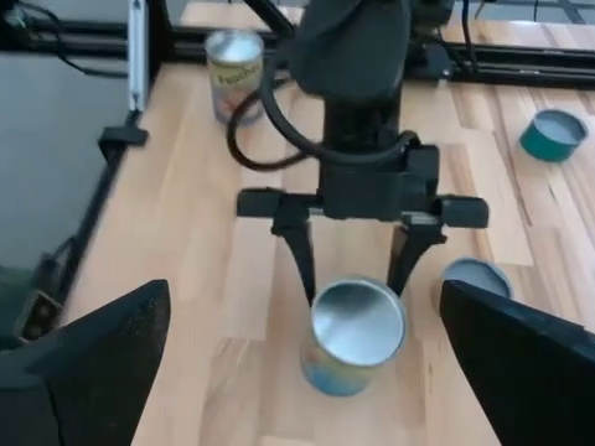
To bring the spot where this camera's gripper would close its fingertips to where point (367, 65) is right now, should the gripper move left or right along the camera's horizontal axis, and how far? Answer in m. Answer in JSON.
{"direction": "right", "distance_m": 0.032}

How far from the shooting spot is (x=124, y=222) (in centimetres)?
43.7

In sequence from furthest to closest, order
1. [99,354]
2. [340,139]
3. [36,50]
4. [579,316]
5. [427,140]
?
[36,50] → [427,140] → [579,316] → [340,139] → [99,354]

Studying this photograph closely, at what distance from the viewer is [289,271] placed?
0.41 m

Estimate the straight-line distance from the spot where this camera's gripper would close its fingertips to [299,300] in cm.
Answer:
29.3

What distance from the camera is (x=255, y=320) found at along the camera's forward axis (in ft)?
1.25

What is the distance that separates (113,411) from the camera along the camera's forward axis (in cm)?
7.4

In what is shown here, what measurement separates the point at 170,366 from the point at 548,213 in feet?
1.46

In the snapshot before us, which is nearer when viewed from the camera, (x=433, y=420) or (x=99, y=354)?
(x=99, y=354)

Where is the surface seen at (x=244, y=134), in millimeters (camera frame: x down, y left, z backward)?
(-116, 70, -527)

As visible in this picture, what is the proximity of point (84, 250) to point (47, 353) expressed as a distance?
39.7cm

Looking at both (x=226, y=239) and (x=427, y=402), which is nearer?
(x=427, y=402)

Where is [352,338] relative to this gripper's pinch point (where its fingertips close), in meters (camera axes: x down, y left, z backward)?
(0.060, -0.033, -0.168)

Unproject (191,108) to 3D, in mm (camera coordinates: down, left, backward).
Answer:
(-158, 147, -552)

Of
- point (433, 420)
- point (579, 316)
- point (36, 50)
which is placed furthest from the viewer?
point (36, 50)

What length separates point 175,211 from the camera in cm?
45.0

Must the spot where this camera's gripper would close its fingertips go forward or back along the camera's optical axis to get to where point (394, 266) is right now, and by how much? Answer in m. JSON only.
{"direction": "forward", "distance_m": 0.203}

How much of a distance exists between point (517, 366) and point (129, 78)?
58.2 cm

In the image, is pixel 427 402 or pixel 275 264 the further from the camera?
pixel 275 264

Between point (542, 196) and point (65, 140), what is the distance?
1810 mm

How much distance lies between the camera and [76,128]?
1.75m

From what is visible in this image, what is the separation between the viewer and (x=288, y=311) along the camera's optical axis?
1.277 ft

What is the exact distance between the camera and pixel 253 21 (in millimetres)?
684

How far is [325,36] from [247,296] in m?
0.26

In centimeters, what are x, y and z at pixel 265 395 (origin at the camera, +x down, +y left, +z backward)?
(14.9, 2.8, -34.4)

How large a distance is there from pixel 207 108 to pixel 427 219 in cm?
37.3

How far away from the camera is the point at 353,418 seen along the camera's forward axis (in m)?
0.34
